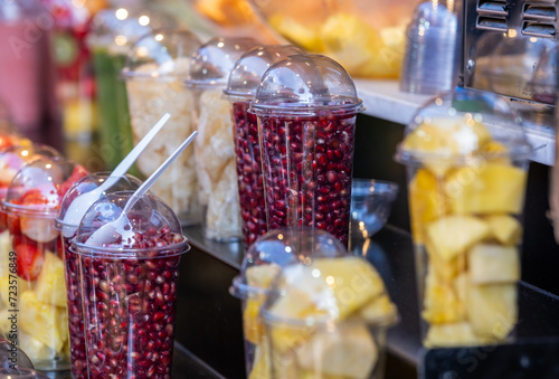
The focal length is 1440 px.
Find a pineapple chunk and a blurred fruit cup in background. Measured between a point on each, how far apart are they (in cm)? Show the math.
Pineapple chunk: pixel (486, 189), depth ~ 98.5 cm
Blurred fruit cup in background: pixel (465, 215), depth ~ 98.9 cm
Difference in the image plane ~ 2.3 cm
Depth difference = 98.9 - 98.5 = 0.4 cm
Distance = sqrt(difference in the image plane**2 + depth difference**2) = sqrt(2.3**2 + 0.4**2) = 2.3 cm
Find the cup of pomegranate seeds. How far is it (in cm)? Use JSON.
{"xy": [248, 134], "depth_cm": 134.4}
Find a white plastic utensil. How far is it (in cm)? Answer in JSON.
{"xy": [109, 182], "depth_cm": 133.5}
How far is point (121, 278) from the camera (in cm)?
121.0
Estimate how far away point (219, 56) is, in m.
1.464
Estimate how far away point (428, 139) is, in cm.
99.7
